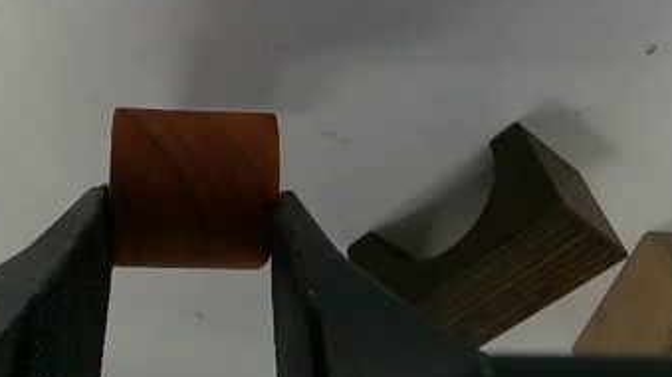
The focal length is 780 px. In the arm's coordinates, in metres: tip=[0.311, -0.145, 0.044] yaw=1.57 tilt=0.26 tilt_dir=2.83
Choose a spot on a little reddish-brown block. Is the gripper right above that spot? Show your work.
Little reddish-brown block: pixel (195, 159)
Going straight down, the gripper lands at: (192, 200)
Offset right in the image ≈ 0.000 m
Offset up in the image ≈ 0.013 m
Image right, in the arm's axes = (cos(yaw), sin(yaw)) = (cos(1.57), sin(1.57)) = (0.001, 1.000)
Image up, in the arm's axes = (-sin(yaw), cos(yaw)) = (-1.000, 0.001)
Move = offset right × image right + offset up × image up = 0.000 × (0.001, 1.000) + 0.013 × (-1.000, 0.001) = (-0.013, 0.000) m
New position = tip + move = (0.311, -0.145) + (-0.013, 0.000) = (0.298, -0.145) m
Distance to move = √((-0.013)² + 0.000²) = 0.013 m
Lined up (within 0.02 m)? 0.013 < 0.02, so yes
